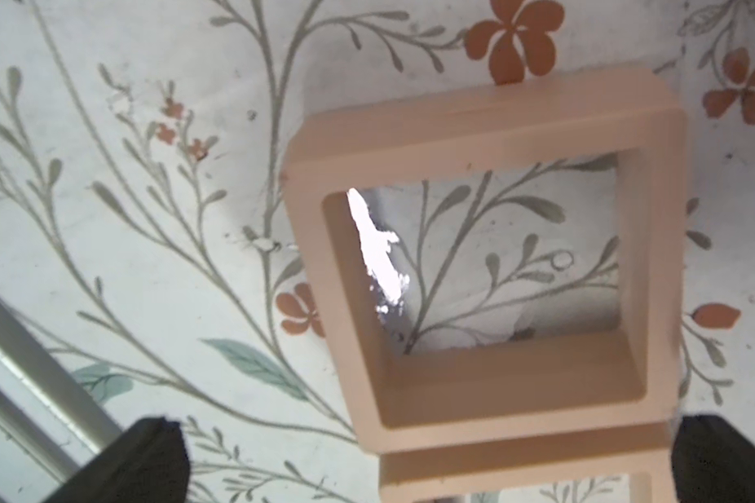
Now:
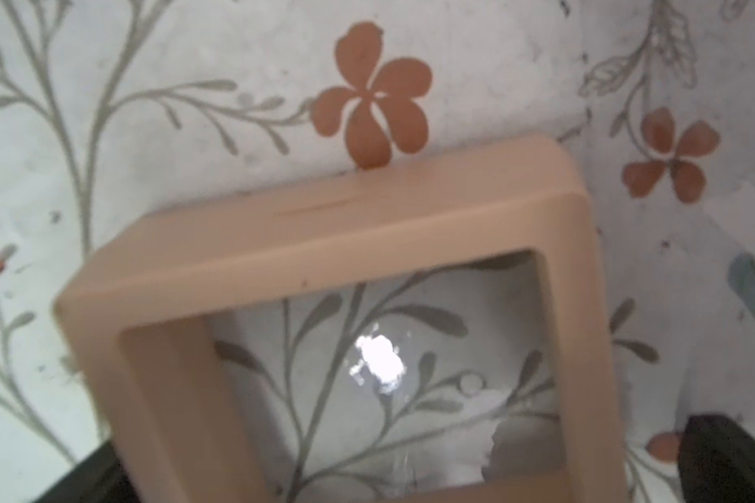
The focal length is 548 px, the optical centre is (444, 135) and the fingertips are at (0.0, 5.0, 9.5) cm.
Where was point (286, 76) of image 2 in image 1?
[449, 10]
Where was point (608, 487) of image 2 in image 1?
[665, 335]
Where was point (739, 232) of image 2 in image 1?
out of view
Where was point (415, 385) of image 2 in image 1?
[518, 259]
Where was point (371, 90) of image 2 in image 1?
[514, 24]
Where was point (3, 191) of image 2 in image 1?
[213, 93]
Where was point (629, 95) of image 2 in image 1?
[717, 37]
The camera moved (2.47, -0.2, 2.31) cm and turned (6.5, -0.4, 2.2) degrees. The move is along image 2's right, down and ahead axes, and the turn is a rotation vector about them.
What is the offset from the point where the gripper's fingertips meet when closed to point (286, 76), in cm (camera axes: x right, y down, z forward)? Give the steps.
Match in image 1: (449, 10)
Lens distortion: small
Corrected for the turn = (449, 10) rotated by (-6.5, 0.4, -2.2) degrees = (449, 74)
Shift in x = 449 - 286 = 163 px
Pixels from centre = 449 - 444 = 5 px
Depth = (focal length * move right - pixels from centre * move ahead) / shift = (548 * 2.47 - 5 * 2.31) / 163 = (1353.56 - 11.55) / 163 = 1342.01 / 163 = 8.2 cm
Right of the camera = (x - centre x) * depth / focal length = (286 - 444) * 8.2 / 548 = -2.4 cm
Down from the camera = (y - centre y) * depth / focal length = (76 - 135) * 8.2 / 548 = -0.9 cm
Offset = (right, down, depth) - fingertips = (-2.4, -0.9, 8.2) - (0.0, 5.0, 9.5) = (-2.4, -5.9, -1.3) cm
Would closing now pinch that exact spot? no
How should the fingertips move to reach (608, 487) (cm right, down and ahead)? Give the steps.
Match in image 1: (665, 335)
Lens distortion: small
Corrected for the turn = (665, 335) rotated by (-6.5, 0.4, -2.2) degrees = (690, 400)
Shift in y = 400 - 487 = -87 px
Pixels from centre = 400 - 135 = 265 px
Depth = (focal length * move down - pixels from centre * move ahead) / shift = (548 * (-0.2) - 265 * 2.31) / (-87) = (-109.6 - 612.15) / (-87) = -721.75 / (-87) = 8.3 cm
Right of the camera: about 2.5 cm
Down from the camera: about 5.0 cm
Offset = (right, down, depth) - fingertips = (2.5, 5.0, 8.3) - (0.0, 5.0, 9.5) = (2.5, 0.0, -1.2) cm
Would closing now pinch that exact spot? maybe
